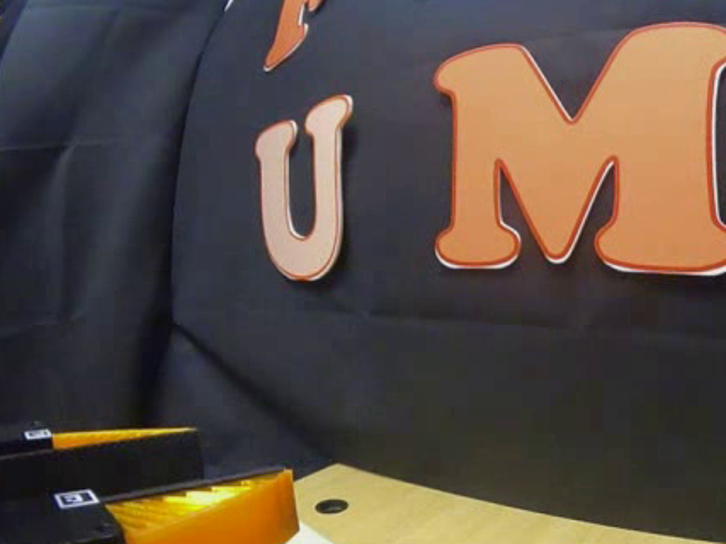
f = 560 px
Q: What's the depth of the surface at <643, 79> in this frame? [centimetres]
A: The camera is 48.9cm from the surface at <643, 79>.
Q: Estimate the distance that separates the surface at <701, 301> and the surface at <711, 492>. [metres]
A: About 0.261m, straight-line.
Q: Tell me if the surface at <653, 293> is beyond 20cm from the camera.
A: yes
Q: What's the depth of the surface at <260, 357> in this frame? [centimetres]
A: Roughly 101.9cm.
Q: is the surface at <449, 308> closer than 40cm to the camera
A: no
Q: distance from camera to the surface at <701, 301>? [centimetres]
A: Close to 46.7cm.
